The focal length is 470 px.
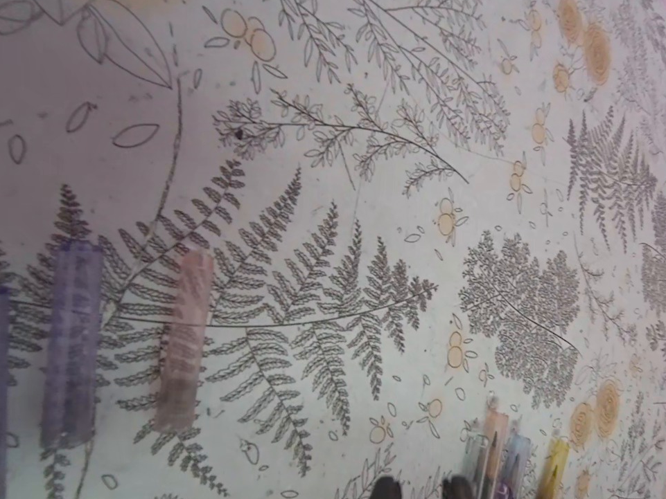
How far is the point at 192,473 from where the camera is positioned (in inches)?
6.04

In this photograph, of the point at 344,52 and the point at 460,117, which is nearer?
the point at 344,52

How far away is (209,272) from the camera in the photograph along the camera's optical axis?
150 mm

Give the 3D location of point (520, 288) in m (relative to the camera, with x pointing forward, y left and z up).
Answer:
(0.245, -0.105, -0.021)

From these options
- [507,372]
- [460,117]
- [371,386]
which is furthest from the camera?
[507,372]

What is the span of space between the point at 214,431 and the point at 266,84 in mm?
105

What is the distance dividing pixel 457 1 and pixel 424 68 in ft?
0.135

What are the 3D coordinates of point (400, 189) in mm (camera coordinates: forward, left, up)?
(196, -30, 24)

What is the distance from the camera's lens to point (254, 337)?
16.3 centimetres

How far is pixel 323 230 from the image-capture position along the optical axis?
17.6 centimetres

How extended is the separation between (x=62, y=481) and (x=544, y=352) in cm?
22.8

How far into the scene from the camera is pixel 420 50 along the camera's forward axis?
0.200 meters

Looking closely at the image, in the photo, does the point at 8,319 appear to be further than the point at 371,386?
No

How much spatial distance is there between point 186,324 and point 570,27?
0.906 ft

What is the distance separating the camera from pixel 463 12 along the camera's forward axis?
0.215 meters

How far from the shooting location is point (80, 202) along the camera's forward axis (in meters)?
0.136

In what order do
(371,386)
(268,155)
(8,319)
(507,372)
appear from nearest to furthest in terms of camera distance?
1. (8,319)
2. (268,155)
3. (371,386)
4. (507,372)

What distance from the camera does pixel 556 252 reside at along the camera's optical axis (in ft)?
0.868

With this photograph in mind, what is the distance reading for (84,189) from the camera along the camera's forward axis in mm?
137

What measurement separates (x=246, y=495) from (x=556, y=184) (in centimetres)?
22.1

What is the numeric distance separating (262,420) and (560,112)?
234mm

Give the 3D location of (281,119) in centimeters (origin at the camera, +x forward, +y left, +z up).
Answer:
(16.6, 1.6, 4.2)

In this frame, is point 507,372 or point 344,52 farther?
point 507,372
